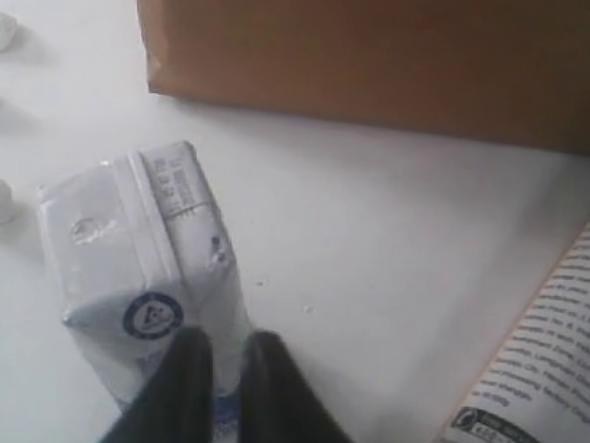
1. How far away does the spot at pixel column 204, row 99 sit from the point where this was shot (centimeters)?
Approximately 32.2 cm.
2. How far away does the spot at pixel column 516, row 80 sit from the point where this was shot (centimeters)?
Approximately 26.5 cm.
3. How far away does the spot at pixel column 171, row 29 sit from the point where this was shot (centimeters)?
Approximately 28.7 cm.
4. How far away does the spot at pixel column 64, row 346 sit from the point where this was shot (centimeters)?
Approximately 26.6 cm.
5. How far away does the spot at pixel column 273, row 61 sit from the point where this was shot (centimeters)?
Approximately 28.6 cm.
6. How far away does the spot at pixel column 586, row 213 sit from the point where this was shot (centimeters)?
Approximately 28.4 cm.
